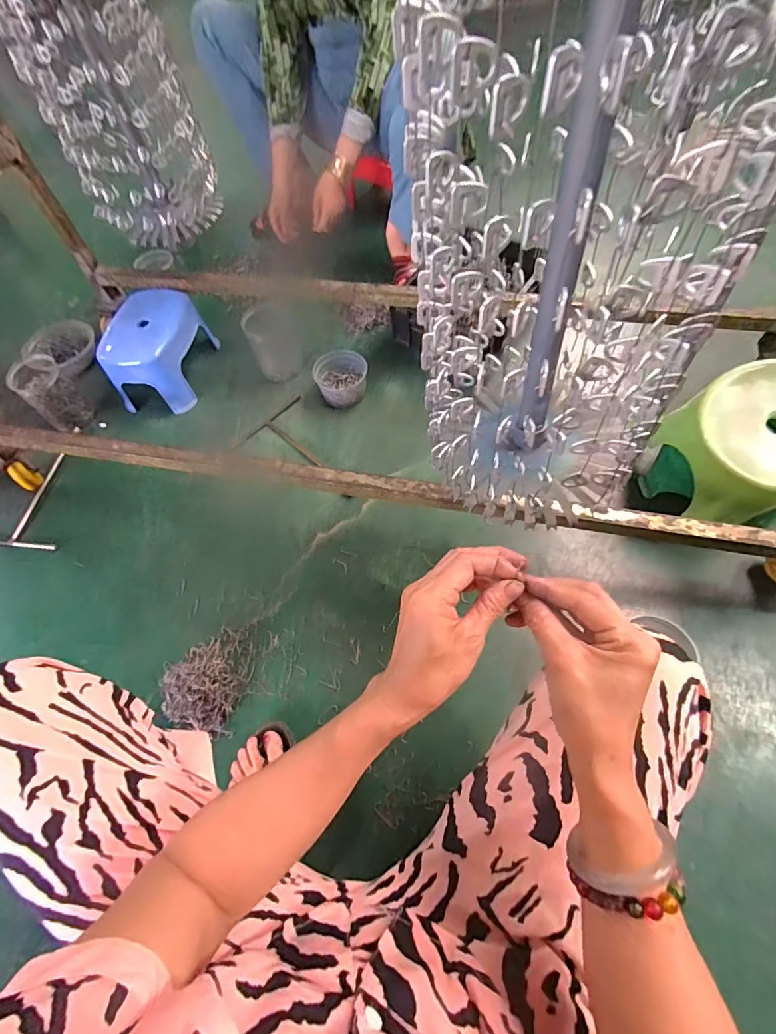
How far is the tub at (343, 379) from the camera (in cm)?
99.8
